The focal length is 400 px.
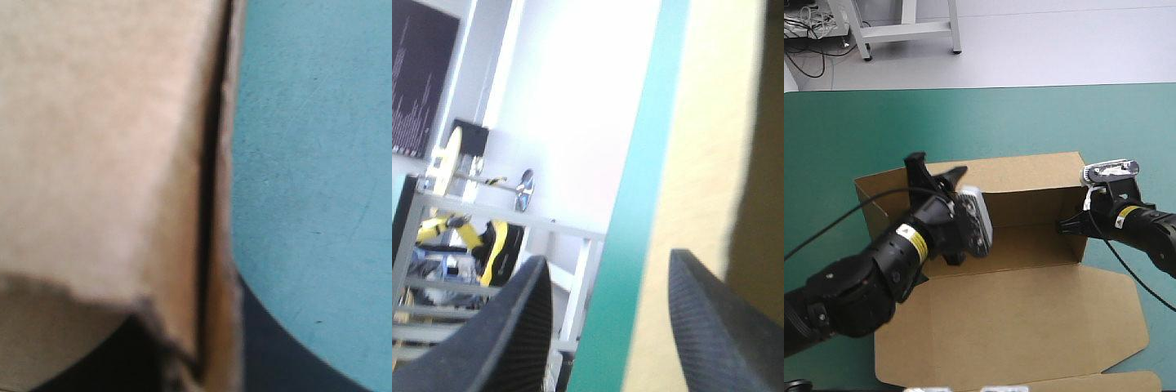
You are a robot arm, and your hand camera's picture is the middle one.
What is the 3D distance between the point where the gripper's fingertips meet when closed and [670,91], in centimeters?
58.6

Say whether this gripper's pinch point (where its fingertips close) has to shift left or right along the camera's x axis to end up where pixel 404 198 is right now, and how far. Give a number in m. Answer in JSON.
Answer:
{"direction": "left", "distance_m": 0.730}

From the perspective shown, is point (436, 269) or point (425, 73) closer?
point (436, 269)

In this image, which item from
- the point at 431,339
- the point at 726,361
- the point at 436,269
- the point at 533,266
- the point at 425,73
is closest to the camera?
the point at 726,361

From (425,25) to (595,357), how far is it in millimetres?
5907

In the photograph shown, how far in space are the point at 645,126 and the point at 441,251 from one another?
10.897ft

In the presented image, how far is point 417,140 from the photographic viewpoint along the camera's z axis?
5.35 m

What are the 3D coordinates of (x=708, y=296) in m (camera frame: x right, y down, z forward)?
(0.026, 0.022, 0.088)

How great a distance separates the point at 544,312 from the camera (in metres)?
0.11

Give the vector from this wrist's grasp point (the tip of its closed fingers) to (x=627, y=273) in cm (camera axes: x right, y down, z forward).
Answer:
(5.3, 9.3, 49.5)

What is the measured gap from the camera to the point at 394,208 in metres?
1.69

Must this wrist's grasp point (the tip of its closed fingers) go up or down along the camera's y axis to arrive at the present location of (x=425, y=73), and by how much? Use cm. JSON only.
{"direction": "up", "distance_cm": 165.6}

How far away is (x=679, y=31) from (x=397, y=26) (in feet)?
18.69

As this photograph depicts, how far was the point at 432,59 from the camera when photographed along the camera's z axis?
5468mm

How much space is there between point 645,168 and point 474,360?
59.9 centimetres

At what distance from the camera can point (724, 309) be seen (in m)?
0.08

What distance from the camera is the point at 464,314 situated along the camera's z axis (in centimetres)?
230.0

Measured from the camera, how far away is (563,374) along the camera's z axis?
1.82 metres

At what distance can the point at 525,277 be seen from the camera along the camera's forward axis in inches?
4.02

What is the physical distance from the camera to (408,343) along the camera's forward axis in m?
1.71

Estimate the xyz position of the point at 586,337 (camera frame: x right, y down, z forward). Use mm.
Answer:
(-1, 226, 660)

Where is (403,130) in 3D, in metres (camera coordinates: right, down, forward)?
(-2.373, -0.852, 5.297)

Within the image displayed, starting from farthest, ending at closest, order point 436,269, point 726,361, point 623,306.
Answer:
point 436,269
point 623,306
point 726,361

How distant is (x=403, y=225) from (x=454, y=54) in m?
4.53

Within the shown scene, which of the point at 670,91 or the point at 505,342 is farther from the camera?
the point at 670,91

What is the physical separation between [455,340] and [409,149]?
18.814ft

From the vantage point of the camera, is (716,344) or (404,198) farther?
(404,198)
